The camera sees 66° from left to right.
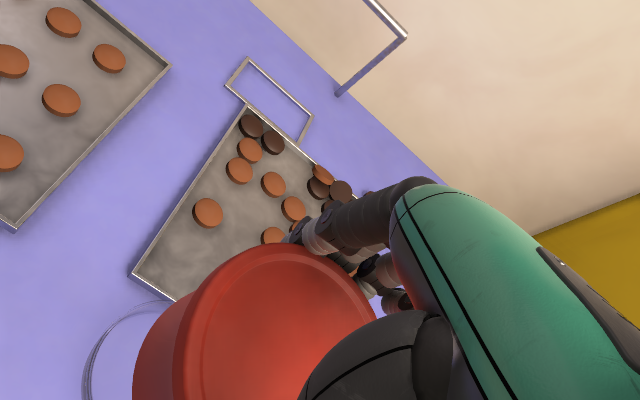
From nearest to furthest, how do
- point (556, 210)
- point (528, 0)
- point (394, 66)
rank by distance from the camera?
point (528, 0) < point (394, 66) < point (556, 210)

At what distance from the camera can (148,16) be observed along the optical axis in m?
1.10

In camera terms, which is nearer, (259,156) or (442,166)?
(259,156)

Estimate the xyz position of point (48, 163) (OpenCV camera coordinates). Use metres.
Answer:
(-0.449, -0.060, 0.813)

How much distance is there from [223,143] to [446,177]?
1032 mm

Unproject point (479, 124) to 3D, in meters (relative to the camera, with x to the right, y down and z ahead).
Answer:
(0.535, -0.253, 1.647)

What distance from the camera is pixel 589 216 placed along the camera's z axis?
69.51 inches

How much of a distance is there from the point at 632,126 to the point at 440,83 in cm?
59.3

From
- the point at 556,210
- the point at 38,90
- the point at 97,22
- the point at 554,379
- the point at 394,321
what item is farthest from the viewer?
the point at 556,210

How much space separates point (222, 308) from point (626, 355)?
12.1cm

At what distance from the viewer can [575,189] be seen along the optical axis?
1.72 meters

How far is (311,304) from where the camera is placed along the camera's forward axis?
0.19 meters

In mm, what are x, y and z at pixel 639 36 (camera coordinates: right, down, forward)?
(861, -441, 1324)

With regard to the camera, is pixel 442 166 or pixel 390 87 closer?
pixel 390 87

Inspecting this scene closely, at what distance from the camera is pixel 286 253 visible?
7.58 inches

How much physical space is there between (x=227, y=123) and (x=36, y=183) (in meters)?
0.43

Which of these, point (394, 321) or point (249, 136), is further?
point (249, 136)

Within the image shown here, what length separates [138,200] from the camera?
895mm

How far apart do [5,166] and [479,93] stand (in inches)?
51.81

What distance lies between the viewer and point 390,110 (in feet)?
5.60

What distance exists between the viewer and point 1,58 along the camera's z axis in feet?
2.69

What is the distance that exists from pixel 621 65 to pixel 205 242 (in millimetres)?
1250

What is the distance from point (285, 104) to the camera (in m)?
1.27
